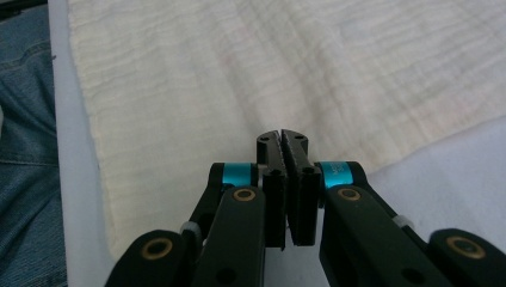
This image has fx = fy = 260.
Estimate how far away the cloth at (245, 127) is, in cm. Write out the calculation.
Real size: about 17.7 cm
Endpoints: (91, 127), (469, 127)
Apparent size = 469 - 91 = 378 px
Depth = focal length * real size / apparent size = 260 * 17.7 / 378 = 12.2 cm
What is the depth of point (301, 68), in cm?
13.3
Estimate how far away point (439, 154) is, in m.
0.109
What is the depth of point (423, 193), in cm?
10.3
